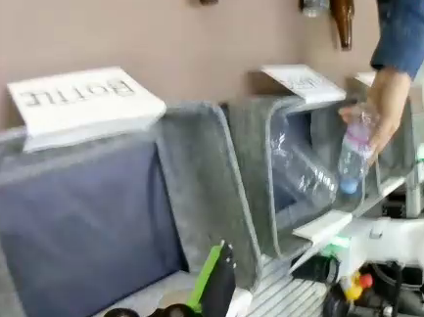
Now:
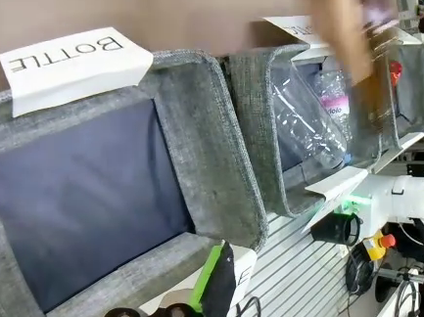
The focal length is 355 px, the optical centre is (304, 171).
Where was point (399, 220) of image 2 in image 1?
[375, 261]
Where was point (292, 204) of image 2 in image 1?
[282, 248]
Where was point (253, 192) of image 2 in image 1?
[249, 236]
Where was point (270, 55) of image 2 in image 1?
[270, 108]
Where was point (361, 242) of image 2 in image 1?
[339, 282]
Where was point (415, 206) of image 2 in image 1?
[392, 249]
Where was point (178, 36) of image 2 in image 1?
[181, 80]
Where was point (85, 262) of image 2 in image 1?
[83, 296]
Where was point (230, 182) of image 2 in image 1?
[227, 226]
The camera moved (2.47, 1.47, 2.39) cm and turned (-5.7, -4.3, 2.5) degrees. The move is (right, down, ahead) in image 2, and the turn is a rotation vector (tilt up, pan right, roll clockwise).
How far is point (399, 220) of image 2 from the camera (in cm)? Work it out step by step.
Match in image 1: (375, 261)
Lens distortion: small
With the camera's turn undone = (375, 261) rotated by (5.7, 4.3, -2.5) degrees = (405, 222)
Shift in x = 405 - 399 = 6 px, too small to triangulate
Depth: about 94.5 cm
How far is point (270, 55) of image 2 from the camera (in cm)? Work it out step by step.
Match in image 1: (270, 108)
Lens distortion: too large to triangulate
Depth: about 38.9 cm
